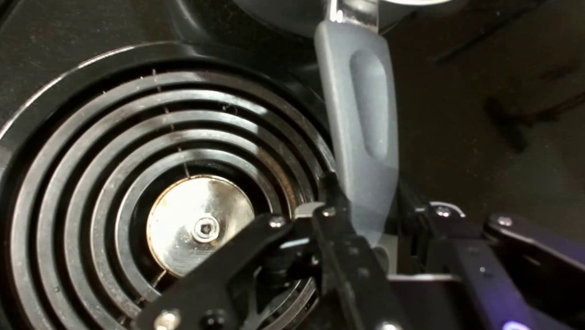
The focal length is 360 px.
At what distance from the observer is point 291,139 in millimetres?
237

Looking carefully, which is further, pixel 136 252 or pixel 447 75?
pixel 447 75

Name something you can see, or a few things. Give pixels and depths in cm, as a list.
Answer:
- handle (363, 99): 16.6 cm
- coil (102, 193): 19.9 cm

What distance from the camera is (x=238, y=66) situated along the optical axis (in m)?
0.233

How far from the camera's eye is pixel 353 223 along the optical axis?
0.154 m

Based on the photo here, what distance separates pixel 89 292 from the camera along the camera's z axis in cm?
19.1

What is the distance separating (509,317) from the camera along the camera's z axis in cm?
7.0

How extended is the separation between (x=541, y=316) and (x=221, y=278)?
0.073 m

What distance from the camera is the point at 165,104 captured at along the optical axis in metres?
0.215

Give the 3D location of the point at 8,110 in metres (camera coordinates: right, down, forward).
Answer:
(-0.151, -0.029, 0.197)

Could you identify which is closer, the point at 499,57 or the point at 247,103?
the point at 247,103

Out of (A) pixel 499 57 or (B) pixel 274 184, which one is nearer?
(B) pixel 274 184

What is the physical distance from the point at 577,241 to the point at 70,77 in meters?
0.426

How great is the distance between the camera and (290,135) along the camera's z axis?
0.237 m

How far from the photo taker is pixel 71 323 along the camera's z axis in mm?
187

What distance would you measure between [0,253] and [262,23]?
199 millimetres

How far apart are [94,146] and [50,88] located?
40 mm

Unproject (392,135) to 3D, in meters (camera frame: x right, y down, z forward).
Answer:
(0.046, -0.014, 0.168)
